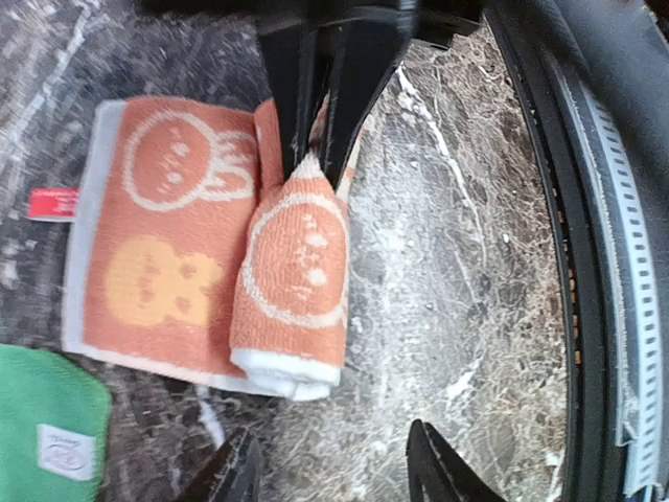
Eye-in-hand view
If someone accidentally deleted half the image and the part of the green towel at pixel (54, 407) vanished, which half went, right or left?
left
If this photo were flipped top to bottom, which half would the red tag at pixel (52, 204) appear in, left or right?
left
